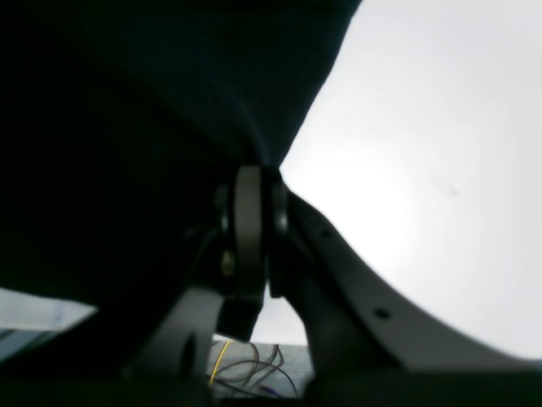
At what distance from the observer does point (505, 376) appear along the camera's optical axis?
39 mm

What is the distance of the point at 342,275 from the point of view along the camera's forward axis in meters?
0.068

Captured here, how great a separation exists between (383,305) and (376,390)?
2.4 cm

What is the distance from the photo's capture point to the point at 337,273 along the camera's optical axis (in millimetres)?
68

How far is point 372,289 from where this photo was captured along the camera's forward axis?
0.211ft

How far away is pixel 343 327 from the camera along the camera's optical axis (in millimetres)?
63

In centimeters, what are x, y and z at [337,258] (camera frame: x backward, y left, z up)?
(-7.4, -1.6, -1.3)

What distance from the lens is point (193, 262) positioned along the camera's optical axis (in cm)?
7.5

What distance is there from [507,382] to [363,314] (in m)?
0.022

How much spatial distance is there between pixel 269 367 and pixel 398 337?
35.48 inches

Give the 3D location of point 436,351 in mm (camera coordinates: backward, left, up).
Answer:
(-50, -26, -24)

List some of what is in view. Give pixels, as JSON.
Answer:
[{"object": "dark T-shirt", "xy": [68, 141]}]

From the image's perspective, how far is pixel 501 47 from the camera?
18.9cm

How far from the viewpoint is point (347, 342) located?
6.2 cm
